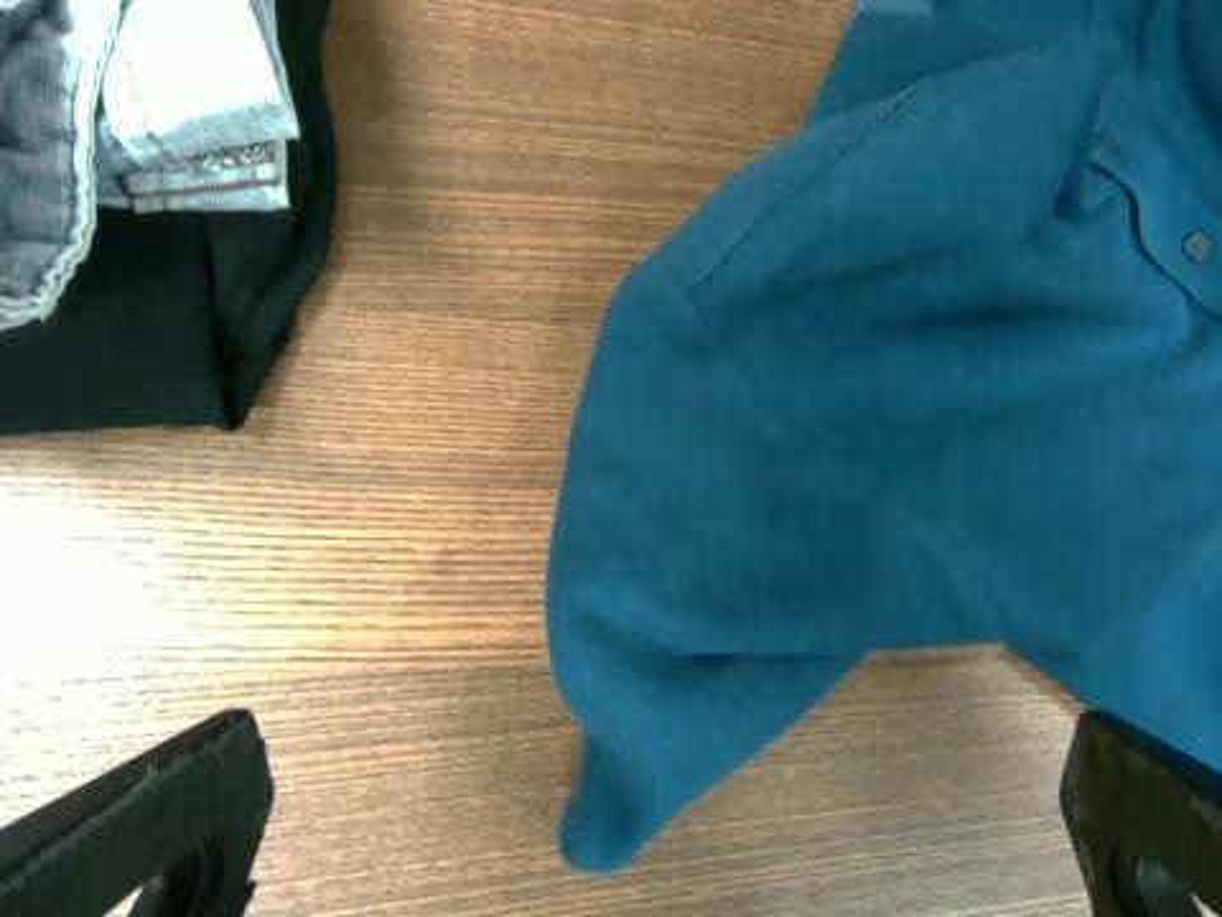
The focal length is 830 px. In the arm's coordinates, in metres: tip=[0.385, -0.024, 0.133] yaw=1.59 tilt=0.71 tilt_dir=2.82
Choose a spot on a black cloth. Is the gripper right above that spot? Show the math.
Black cloth: pixel (159, 342)
Going straight down, the gripper lands at: (526, 680)
Offset right in the picture: about -0.093 m
Offset up in the picture: about 0.080 m
Picture right, in the arm's axes = (cos(yaw), sin(yaw)) = (cos(1.59), sin(1.59)) = (-0.019, 1.000)
Picture up, in the arm's axes = (-sin(yaw), cos(yaw)) = (-1.000, -0.019)
Move = offset right * picture right + offset up * picture up = -0.093 * (-0.019, 1.000) + 0.080 * (-1.000, -0.019) = (-0.078, -0.095) m
Goal = tip + move = (0.385, -0.024) + (-0.078, -0.095) = (0.307, -0.119) m
Length of the move = sqrt((-0.078)^2 + (-0.095)^2) = 0.123 m
Lined up (within 0.02 m)? 0.123 >= 0.02, so no
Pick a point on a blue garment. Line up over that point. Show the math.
Blue garment: pixel (1037, 380)
Going straight down, the gripper lands at: (526, 680)
Offset right in the picture: about 0.159 m
Offset up in the picture: about 0.096 m
Picture right, in the arm's axes = (cos(yaw), sin(yaw)) = (cos(1.59), sin(1.59)) = (-0.019, 1.000)
Picture up, in the arm's axes = (-sin(yaw), cos(yaw)) = (-1.000, -0.019)
Move = offset right * picture right + offset up * picture up = 0.159 * (-0.019, 1.000) + 0.096 * (-1.000, -0.019) = (-0.099, 0.157) m
Goal = tip + move = (0.385, -0.024) + (-0.099, 0.157) = (0.286, 0.133) m
Length of the move = sqrt((-0.099)^2 + 0.157^2) = 0.186 m
Lined up before moving (within 0.02 m)? 0.186 >= 0.02, so no
